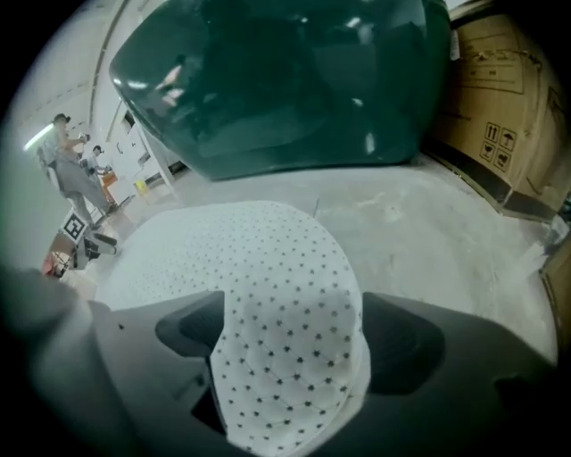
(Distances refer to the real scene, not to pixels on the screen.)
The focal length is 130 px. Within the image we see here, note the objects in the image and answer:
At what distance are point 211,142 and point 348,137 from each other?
33.5 centimetres

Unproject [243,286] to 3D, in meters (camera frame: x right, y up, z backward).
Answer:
(-0.051, -0.064, -0.136)

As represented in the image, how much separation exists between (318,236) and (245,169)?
1.006ft

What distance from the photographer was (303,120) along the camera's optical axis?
0.745 feet

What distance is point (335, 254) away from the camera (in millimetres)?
143

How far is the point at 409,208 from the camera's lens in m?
0.175

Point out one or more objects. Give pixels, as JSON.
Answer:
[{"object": "box", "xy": [505, 107]}]

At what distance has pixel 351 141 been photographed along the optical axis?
246mm

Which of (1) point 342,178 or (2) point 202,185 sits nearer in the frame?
(1) point 342,178

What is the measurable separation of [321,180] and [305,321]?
0.263 m

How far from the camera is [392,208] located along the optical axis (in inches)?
7.21

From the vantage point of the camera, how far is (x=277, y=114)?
0.224 metres

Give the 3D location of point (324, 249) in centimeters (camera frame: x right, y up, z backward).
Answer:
(4.0, -2.6, -15.1)

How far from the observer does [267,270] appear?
0.145 metres

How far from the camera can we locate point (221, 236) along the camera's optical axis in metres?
0.203

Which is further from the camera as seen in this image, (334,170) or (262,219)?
(334,170)

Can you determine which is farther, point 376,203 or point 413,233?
point 376,203

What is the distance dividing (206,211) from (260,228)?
172 millimetres
